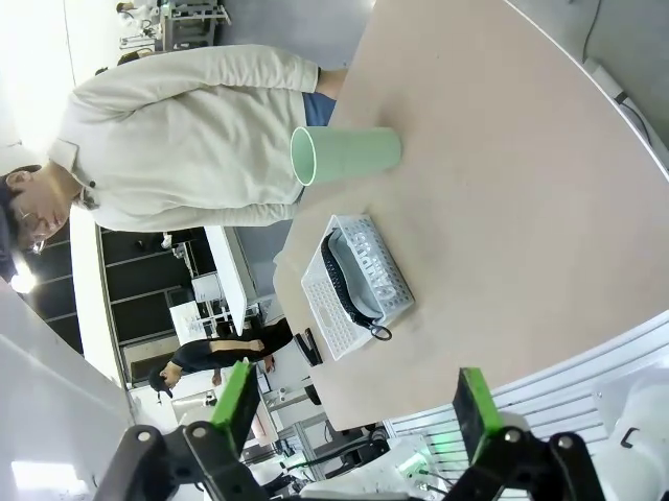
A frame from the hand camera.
Tell me how wide the cup is. Use centimetres. Round it. Just the number.
Answer: 7
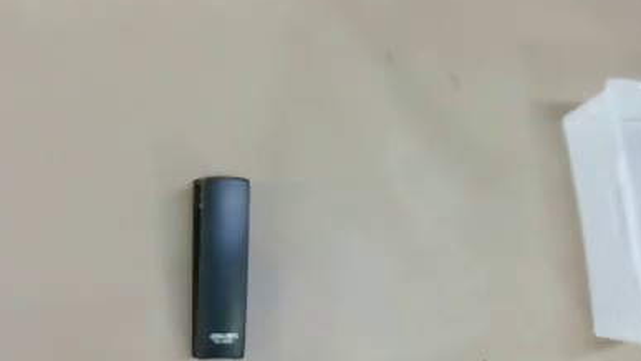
Tell me how wide the black stapler is. Use centimetres. Round it. Just the number.
Answer: 3
